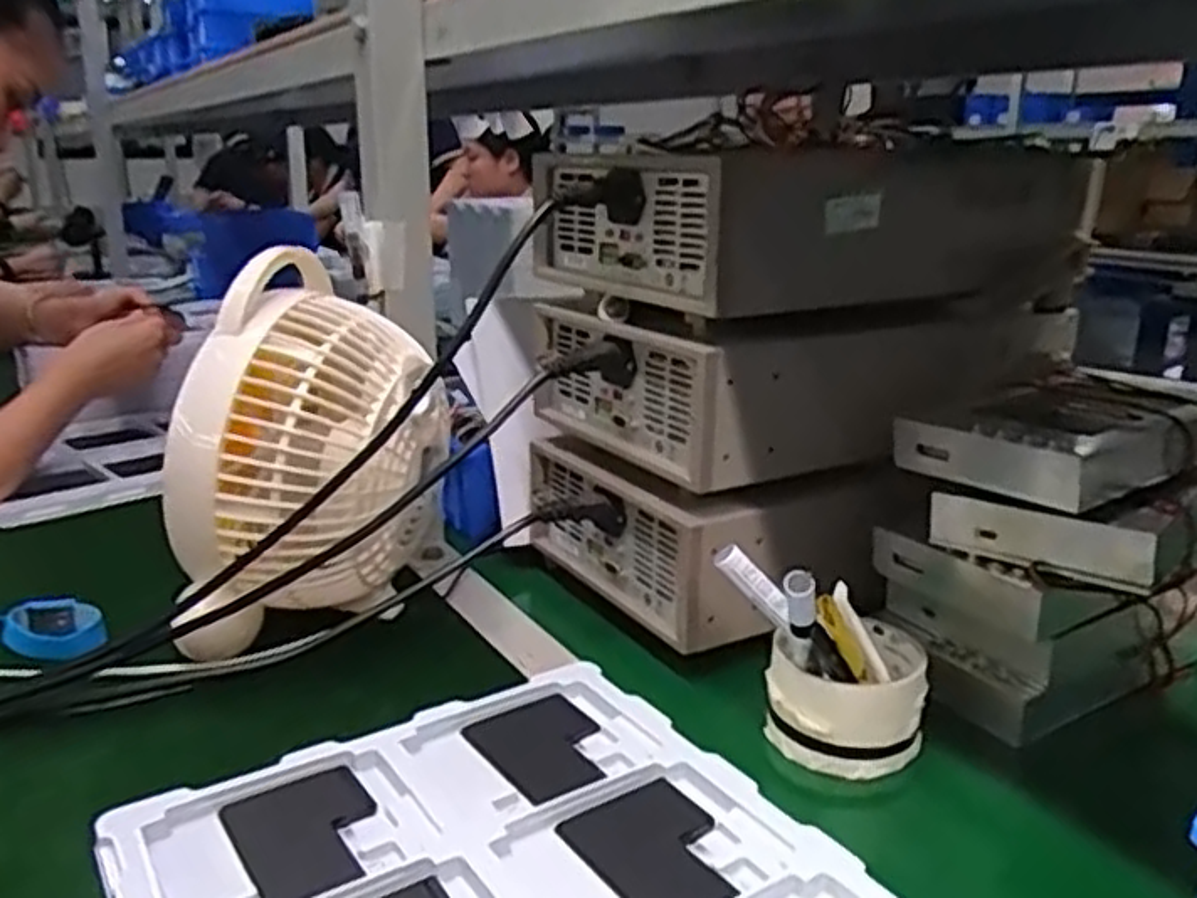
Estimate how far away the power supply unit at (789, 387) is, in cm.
72.0
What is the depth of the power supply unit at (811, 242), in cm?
69.3
